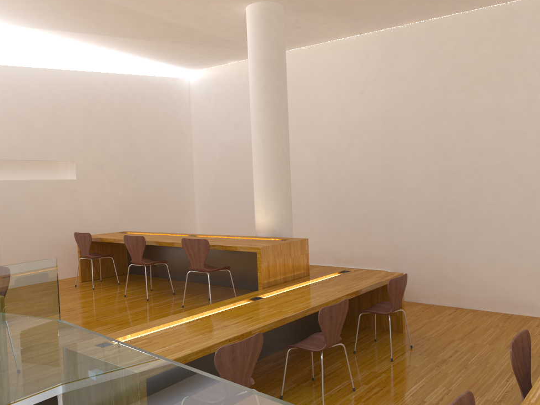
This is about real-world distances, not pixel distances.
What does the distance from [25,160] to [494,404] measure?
6.03 m

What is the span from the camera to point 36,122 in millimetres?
6552

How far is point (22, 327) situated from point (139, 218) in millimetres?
5088

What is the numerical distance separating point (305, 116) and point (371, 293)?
9.87ft

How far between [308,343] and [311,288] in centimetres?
85

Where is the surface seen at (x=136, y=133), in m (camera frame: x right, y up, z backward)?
(-2.11, 1.09, -7.79)

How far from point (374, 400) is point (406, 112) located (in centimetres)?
383

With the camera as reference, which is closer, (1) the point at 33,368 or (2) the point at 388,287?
(1) the point at 33,368

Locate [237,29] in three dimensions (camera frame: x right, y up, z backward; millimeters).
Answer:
(-411, 2208, -6295)

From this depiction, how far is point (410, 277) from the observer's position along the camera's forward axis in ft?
20.5

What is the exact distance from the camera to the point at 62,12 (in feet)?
18.3

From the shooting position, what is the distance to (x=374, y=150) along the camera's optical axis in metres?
6.47

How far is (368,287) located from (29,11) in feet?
15.5

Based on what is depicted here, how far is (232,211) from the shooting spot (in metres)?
8.15

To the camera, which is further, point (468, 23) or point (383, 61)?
point (383, 61)

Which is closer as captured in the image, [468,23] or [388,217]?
[468,23]

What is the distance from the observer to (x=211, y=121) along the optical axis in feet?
27.4

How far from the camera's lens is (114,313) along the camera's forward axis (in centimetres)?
470

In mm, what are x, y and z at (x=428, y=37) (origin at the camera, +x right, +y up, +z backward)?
(1911, 1987, -5955)

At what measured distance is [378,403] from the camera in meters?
3.39

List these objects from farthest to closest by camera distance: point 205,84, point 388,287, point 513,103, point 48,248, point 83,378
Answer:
point 205,84, point 48,248, point 513,103, point 388,287, point 83,378

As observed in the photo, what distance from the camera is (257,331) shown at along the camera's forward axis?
322cm

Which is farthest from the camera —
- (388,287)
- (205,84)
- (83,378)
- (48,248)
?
(205,84)
